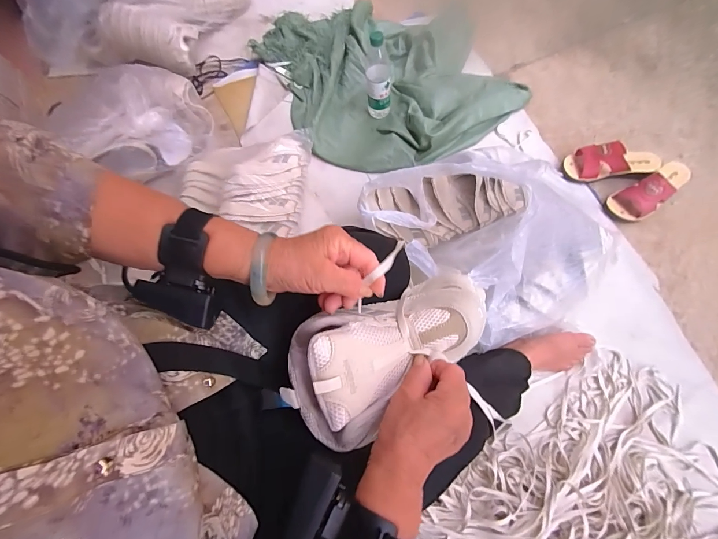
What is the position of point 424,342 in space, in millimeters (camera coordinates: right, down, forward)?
(65, 73, 341)

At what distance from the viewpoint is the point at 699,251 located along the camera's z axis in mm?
814

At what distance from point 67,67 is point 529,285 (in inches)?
59.69

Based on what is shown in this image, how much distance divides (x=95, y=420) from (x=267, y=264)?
15.0 centimetres

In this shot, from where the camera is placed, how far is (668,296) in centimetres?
78.0

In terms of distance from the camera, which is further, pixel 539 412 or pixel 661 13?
pixel 661 13

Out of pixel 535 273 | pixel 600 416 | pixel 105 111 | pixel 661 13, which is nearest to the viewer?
pixel 535 273

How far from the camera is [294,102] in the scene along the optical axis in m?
1.01

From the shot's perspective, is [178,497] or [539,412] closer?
[178,497]

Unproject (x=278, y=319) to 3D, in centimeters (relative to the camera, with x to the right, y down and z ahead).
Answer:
(-9.3, 5.8, 39.3)

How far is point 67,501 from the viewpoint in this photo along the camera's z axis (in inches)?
6.02

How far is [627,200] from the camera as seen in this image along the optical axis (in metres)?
0.83

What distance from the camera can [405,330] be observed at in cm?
33.7

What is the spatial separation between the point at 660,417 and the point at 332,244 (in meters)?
0.81

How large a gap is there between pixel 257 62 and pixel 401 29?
1.511ft

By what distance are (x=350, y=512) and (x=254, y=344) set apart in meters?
0.19

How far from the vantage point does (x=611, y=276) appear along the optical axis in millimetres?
780

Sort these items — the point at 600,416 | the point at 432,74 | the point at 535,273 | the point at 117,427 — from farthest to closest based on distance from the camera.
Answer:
the point at 432,74 > the point at 600,416 > the point at 535,273 > the point at 117,427

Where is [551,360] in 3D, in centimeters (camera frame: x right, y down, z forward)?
(39.1, 18.4, 69.0)

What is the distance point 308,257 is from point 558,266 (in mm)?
494

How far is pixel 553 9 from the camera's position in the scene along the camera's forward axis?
1154 millimetres

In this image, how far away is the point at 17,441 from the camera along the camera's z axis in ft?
0.46

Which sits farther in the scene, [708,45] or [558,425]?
[708,45]
